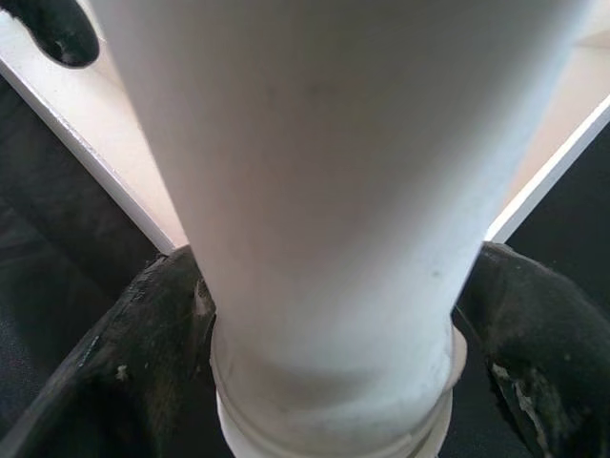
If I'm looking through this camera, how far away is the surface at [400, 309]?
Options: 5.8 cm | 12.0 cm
5.8 cm

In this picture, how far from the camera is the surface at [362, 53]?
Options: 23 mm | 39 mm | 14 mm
39 mm

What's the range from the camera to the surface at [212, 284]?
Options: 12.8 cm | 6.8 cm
6.8 cm

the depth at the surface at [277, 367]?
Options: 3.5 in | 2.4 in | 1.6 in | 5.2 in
2.4 in

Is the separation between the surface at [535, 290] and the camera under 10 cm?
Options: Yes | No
Yes

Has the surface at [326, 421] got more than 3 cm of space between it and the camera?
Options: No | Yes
Yes

